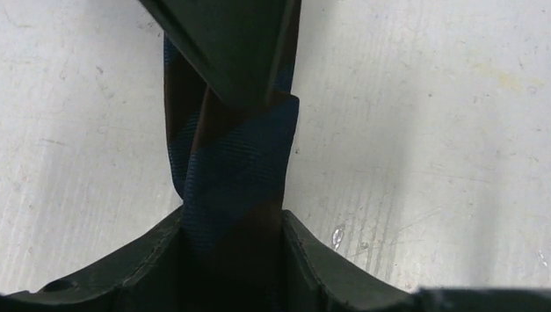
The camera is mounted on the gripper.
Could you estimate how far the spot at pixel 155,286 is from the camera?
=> I'd estimate 3.4 in.
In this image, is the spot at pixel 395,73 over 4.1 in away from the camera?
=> Yep.
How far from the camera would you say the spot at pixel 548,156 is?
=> The spot at pixel 548,156 sits about 6.4 in away.
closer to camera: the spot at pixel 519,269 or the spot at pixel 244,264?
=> That's the spot at pixel 244,264.
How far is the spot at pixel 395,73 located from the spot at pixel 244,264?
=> Around 4.0 in.
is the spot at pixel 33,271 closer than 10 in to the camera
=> Yep.
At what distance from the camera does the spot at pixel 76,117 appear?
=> Depth: 6.1 in.
